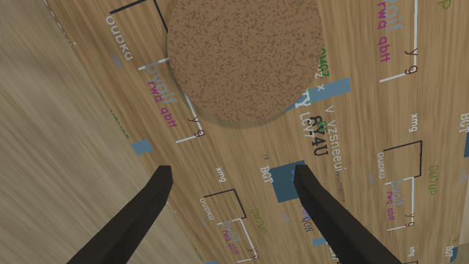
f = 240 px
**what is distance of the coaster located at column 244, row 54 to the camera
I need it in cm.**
Estimated at 16 cm.

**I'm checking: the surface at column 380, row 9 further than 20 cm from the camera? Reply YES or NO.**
NO

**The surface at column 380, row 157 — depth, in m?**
Approximately 0.20 m.

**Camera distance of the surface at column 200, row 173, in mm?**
Depth: 210 mm.

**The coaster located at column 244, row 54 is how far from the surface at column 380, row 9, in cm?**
Roughly 9 cm.

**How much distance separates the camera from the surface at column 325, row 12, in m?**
Around 0.15 m.

